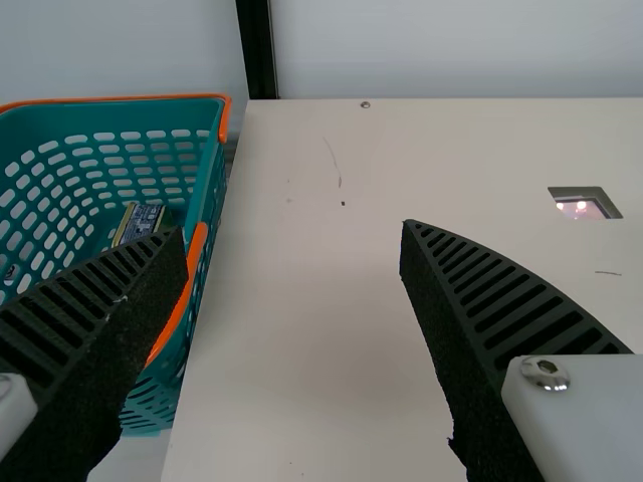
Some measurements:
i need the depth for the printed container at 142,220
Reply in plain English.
I'd say 503 mm.

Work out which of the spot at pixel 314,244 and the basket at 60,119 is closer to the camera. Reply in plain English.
That's the spot at pixel 314,244.

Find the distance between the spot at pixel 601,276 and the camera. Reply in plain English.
Depth: 360 mm.

